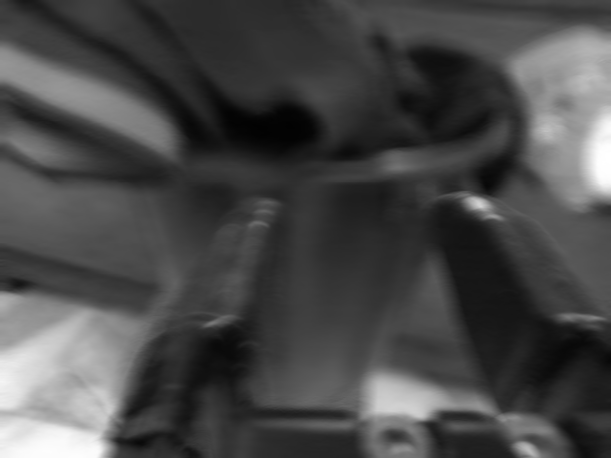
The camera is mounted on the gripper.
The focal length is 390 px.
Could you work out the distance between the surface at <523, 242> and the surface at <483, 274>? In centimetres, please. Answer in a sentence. The distance is about 0.9 centimetres.
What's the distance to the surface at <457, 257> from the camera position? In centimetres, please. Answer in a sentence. The depth is 8.6 centimetres.
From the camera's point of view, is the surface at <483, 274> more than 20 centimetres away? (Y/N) N.
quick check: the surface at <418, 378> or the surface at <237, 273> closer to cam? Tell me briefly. The surface at <237, 273>.
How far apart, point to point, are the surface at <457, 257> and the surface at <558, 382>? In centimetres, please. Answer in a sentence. The distance is about 3.2 centimetres.
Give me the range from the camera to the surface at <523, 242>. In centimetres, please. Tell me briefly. Roughly 6.9 centimetres.
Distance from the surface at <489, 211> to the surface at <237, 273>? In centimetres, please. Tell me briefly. approx 5.3 centimetres
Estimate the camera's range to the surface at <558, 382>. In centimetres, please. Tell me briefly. Looks like 6.0 centimetres.
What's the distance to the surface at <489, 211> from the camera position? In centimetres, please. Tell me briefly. 7.9 centimetres.
